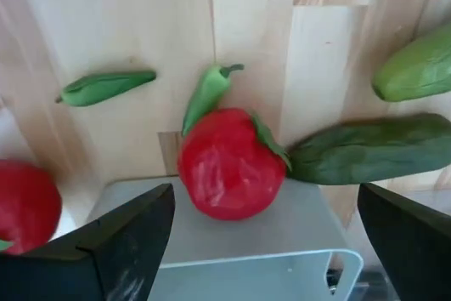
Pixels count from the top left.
### What's the grasp width for the red tomato at [231, 169] in inches?
around 1.9 inches

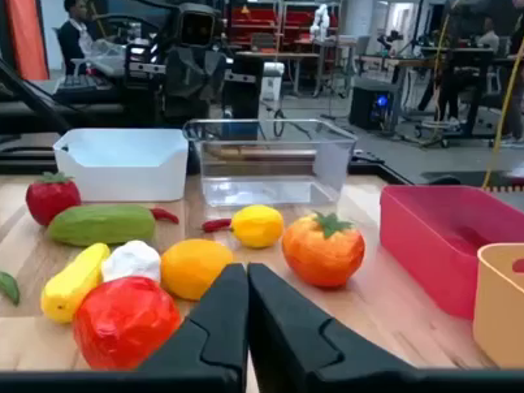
### What's the grasp width for the orange-red toy tomato at [323, 243] in inches?
around 2.9 inches

